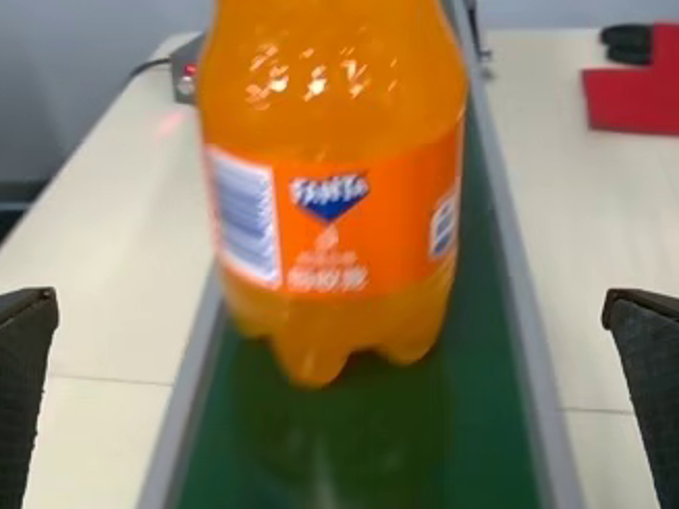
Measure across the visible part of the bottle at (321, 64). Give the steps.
Physical span ≈ 5.9 cm
Edges: (199, 66), (461, 63)
Span in pixels = √((461 − 199)² + (66 − 63)²) = 262 px
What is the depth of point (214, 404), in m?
0.20
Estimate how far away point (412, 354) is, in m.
0.20
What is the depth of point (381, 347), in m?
0.20
